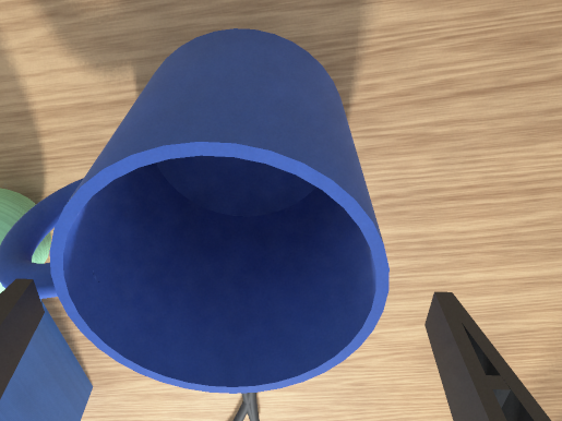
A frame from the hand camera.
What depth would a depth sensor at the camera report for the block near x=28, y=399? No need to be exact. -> 216 millimeters, roughly.
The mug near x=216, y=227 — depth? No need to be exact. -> About 191 millimeters from the camera.
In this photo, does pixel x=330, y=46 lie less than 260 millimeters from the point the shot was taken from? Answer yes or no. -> Yes
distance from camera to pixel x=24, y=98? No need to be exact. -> About 174 millimeters.
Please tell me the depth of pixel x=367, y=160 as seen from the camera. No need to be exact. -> Around 190 millimeters.
